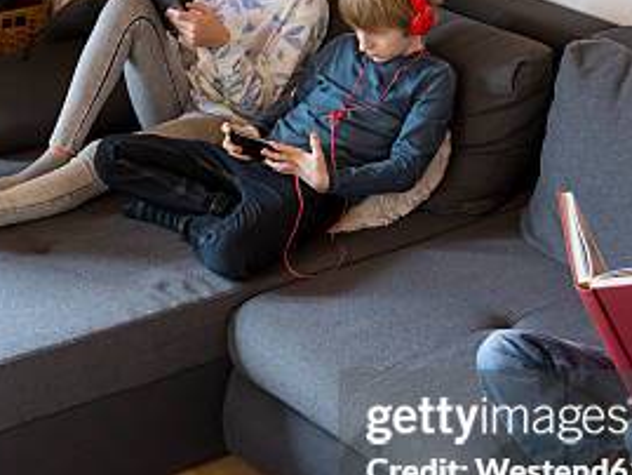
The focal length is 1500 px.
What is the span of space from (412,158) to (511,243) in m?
0.26

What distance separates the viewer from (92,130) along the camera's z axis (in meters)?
3.24

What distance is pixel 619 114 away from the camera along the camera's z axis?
9.05 feet

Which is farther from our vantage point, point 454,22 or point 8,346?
point 454,22

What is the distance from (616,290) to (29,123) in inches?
62.2

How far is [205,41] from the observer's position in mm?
3135

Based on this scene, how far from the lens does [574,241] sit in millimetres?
2175

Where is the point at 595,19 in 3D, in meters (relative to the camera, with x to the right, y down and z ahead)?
(0.57, -0.44, 3.11)

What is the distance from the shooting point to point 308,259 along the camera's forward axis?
112 inches

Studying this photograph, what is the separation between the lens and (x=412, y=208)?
300 cm

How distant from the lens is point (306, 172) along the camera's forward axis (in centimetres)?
281

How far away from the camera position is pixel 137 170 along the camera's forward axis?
2950 mm

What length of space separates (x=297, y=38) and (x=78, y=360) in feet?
3.16

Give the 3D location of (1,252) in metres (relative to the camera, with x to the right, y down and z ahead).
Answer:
(-0.59, 0.03, 2.80)

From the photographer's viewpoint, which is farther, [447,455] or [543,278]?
[543,278]

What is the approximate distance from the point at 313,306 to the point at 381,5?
23.2 inches

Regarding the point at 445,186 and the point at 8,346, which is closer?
the point at 8,346

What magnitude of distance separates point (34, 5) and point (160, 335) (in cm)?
148

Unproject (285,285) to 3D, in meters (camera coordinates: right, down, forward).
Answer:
(-0.06, 0.09, 2.76)

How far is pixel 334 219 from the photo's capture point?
9.64ft

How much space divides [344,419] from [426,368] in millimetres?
165
